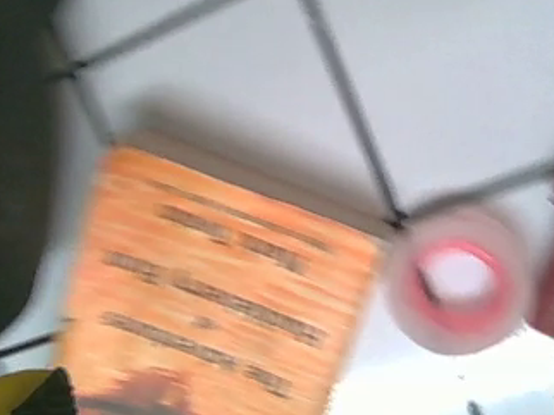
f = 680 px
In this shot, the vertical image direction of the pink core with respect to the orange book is up.
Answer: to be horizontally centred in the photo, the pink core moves left.
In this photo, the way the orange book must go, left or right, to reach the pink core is right.
